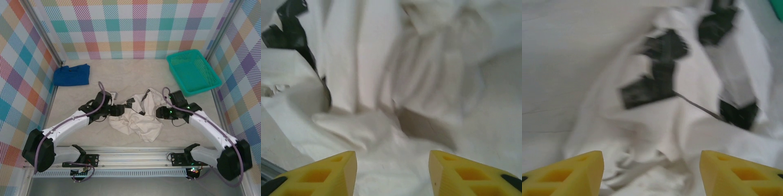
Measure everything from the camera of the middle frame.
Aiming the tool tip at the t-shirt seen at (432, 77) without moving forward requires 4.4cm right and 1.7cm up.
Only counting the approach direction, the t-shirt seen at (432, 77) is forward of the fingertip plane by 9.6cm.
